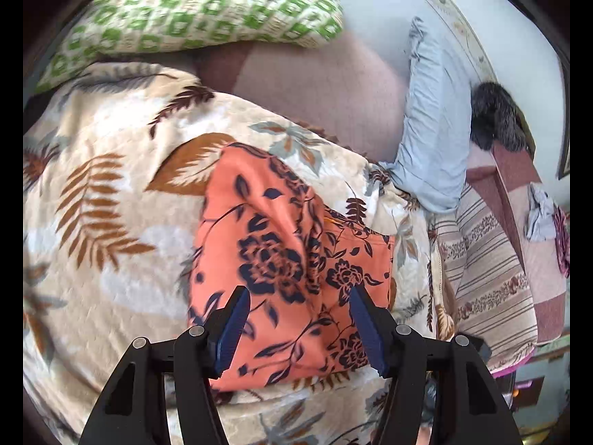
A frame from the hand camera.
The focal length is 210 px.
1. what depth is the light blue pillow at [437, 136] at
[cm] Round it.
44cm
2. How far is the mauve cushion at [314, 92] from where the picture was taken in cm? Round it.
39cm
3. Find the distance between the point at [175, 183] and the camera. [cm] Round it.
24cm
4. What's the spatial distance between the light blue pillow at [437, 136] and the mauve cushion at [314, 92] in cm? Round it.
34cm
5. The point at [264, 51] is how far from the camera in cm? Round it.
30cm
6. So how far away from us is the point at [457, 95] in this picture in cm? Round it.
37cm
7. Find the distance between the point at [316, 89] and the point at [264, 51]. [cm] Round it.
14cm
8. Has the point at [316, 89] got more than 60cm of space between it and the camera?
no
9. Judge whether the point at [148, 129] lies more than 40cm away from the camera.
no
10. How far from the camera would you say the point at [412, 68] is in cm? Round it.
38cm
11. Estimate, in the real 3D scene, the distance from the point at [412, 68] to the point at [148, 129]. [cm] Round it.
61cm
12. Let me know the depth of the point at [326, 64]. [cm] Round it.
35cm
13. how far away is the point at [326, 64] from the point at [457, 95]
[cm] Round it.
38cm
